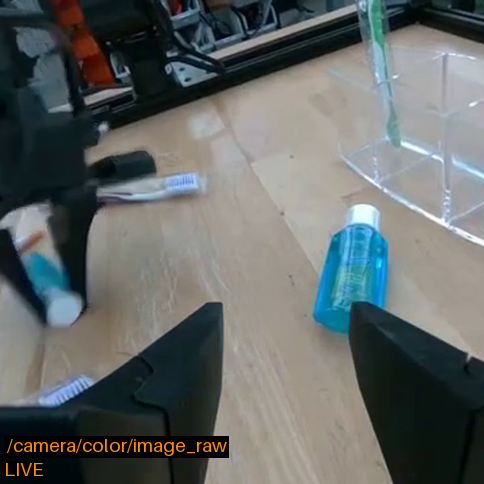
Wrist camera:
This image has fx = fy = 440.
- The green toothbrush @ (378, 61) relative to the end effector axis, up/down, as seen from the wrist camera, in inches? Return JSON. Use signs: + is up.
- {"up_in": 2.8}
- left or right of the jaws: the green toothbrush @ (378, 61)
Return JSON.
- {"answer": "right"}
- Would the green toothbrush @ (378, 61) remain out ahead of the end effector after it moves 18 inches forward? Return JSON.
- {"answer": false}
